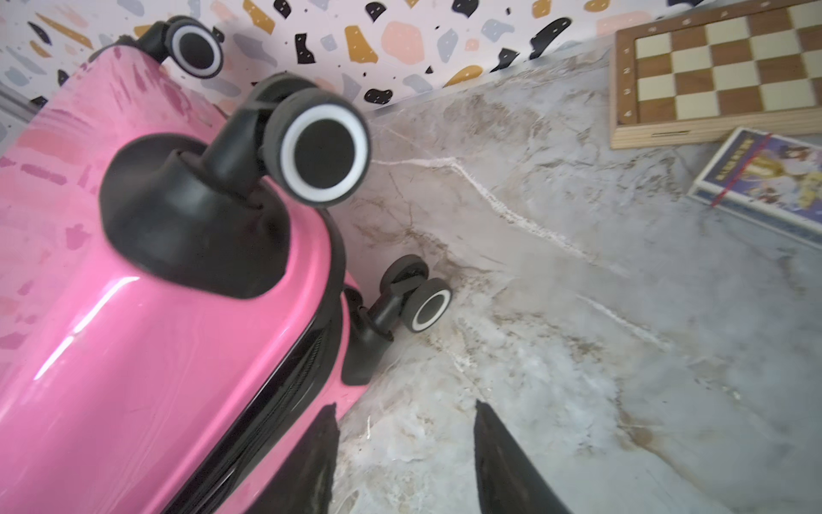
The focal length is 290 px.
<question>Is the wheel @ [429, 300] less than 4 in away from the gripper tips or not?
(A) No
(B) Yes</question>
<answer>A</answer>
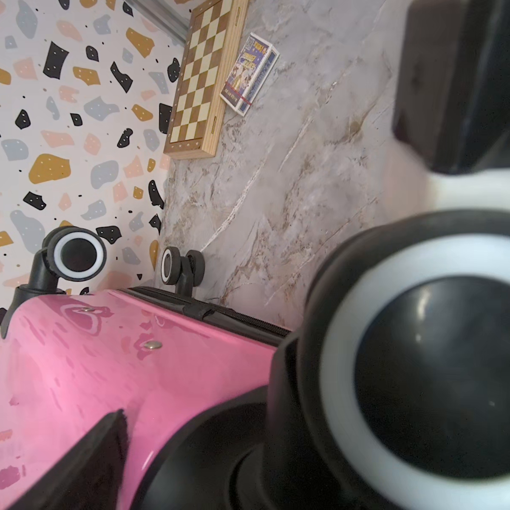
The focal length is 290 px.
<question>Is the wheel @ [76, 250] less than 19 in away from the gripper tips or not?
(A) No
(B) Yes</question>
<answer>B</answer>
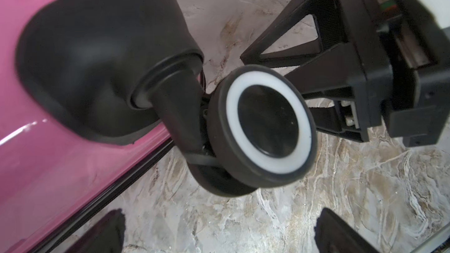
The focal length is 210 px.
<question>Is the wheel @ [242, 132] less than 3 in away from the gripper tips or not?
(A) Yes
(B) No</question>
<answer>A</answer>
